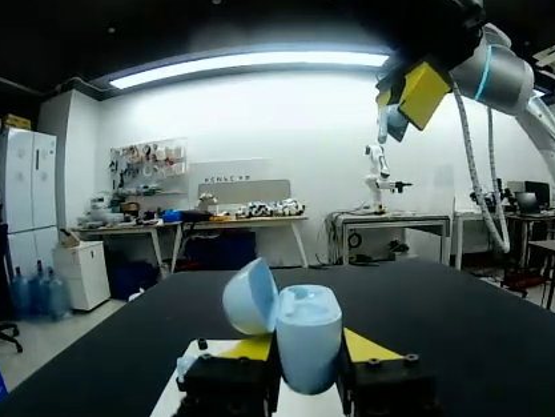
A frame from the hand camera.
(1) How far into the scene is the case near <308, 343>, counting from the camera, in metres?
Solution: Looks like 0.085 m.
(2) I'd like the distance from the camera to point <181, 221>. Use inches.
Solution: It's about 101.0 in away.
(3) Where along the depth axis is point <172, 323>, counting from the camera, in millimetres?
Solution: Close to 377 mm.
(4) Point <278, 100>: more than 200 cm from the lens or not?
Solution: yes
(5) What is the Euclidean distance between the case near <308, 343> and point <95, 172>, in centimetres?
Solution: The distance is about 411.4 cm.
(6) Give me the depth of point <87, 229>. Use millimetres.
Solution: It's roughly 2640 mm from the lens.
